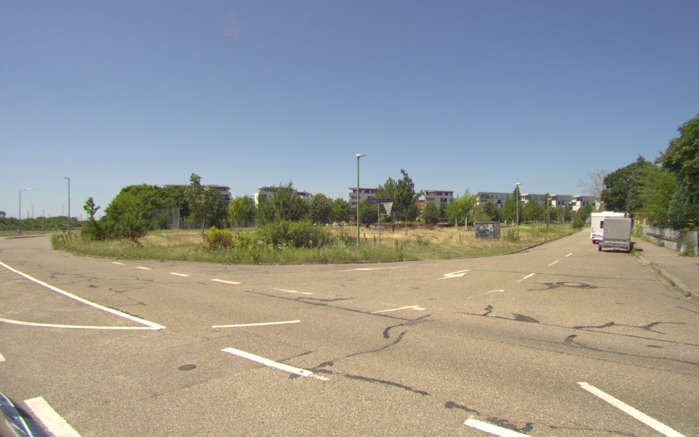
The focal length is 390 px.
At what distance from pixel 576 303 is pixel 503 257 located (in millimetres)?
15640

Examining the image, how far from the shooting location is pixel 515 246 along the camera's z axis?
97.2ft

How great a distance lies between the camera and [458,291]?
32.7 ft

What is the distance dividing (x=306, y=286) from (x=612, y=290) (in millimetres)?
8019

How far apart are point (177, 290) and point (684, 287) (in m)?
12.8

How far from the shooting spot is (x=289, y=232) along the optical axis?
20.4 metres

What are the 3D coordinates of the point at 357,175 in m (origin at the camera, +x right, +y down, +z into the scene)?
(0.38, -2.20, 20.59)

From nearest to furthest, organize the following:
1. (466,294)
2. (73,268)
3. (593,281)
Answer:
(466,294)
(593,281)
(73,268)

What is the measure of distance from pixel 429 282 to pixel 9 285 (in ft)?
41.0

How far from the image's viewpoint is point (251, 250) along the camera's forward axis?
20162mm

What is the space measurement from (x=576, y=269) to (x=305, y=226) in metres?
12.2

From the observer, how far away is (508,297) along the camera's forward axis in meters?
9.25

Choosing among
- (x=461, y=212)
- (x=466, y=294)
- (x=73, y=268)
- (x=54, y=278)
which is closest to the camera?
(x=466, y=294)

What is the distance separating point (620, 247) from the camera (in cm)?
2384

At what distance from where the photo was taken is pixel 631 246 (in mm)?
23637

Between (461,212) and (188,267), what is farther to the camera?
(461,212)

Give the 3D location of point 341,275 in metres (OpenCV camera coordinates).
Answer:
(-0.32, 2.04, 14.49)

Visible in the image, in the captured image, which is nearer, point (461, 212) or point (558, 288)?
point (558, 288)

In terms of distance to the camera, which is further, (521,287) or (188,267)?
(188,267)

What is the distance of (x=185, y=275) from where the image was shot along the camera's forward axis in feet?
48.2

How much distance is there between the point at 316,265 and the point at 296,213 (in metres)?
5.47

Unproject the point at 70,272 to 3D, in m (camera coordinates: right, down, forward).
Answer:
(-11.07, 2.08, 15.18)

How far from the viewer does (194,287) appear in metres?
11.4
